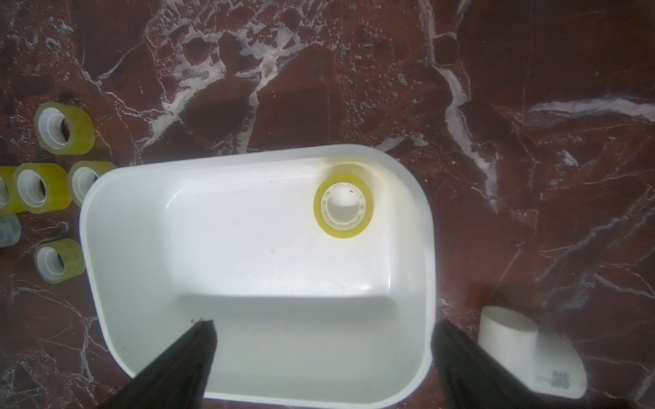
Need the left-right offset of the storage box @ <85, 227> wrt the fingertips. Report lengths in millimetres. 176 millimetres to the left.
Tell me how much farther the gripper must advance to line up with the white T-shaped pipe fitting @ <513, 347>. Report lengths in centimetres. 4.3 centimetres.
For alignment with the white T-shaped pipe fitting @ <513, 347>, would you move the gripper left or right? Right.
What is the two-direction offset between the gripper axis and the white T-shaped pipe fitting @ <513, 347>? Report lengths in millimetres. 137 millimetres to the right and 74 millimetres down.
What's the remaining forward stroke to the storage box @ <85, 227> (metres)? 0.080 metres.
